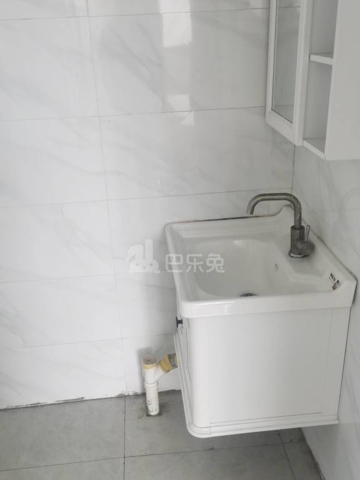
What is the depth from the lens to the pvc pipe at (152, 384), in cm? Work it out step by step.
Edges: (149, 357), (155, 416)
Actual size across the line of sight ~ 23.8 cm
Size in pixels = sqrt((155 - 149)**2 + (416 - 357)**2) = 59 px
Focal length ~ 520 px
Distance = focal length * actual size / size in pixels = 520 * 23.8 / 59 = 209.8 cm
